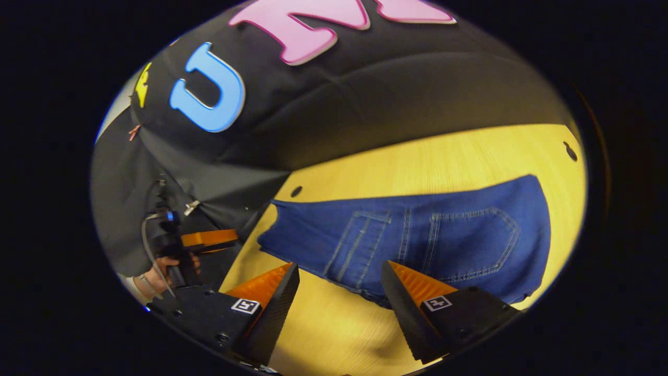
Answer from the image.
The depth of the jeans near <417, 240> is 206 millimeters.
The depth of the point at <440, 90> is 213 millimeters.
The point at <320, 130> has a depth from the camera of 393 millimeters.
Measured from the camera, the point at <315, 66> is 229 millimeters away.
Measured point to point, the point at <419, 172> and the jeans near <417, 240> are 175 millimeters apart.
Of the point at <226, 167> and the point at <410, 149>, the shallower in depth is the point at <410, 149>.
The estimated depth of the point at <419, 172> from the camera is 314 millimeters.
From the viewpoint of this photo, the point at <426, 145> is 344 millimeters away.
